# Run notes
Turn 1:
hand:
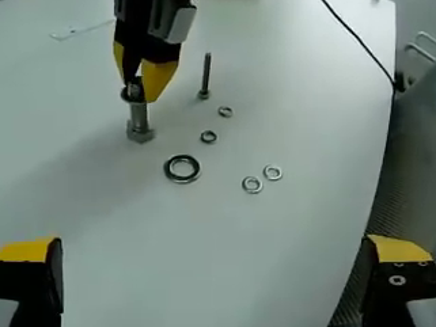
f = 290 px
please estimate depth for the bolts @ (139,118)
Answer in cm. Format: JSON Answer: {"result_cm": 27.9}
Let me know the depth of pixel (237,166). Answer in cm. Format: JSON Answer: {"result_cm": 28.7}
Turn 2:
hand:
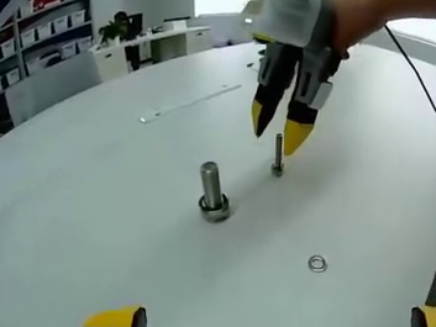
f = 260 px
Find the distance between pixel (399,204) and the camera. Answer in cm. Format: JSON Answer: {"result_cm": 27.9}
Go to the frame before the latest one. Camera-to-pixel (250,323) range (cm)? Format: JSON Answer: {"result_cm": 18.1}
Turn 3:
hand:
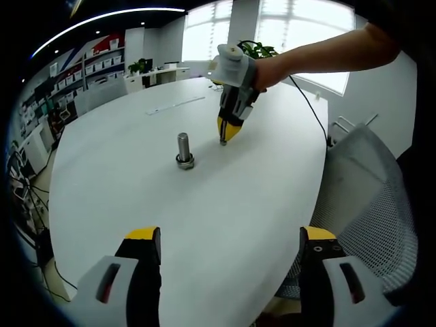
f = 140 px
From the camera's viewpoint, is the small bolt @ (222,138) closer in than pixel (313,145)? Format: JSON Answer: {"result": true}
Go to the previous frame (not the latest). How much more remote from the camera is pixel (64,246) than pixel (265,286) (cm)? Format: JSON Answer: {"result_cm": 6.8}
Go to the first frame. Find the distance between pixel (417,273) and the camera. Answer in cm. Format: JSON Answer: {"result_cm": 7.9}
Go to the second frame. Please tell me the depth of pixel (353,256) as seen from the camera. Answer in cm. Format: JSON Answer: {"result_cm": 22.8}
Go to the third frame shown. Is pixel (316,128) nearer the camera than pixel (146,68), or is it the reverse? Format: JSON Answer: {"result": "pixel (316,128)"}
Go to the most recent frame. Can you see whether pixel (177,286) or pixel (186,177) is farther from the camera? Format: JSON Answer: {"result": "pixel (186,177)"}
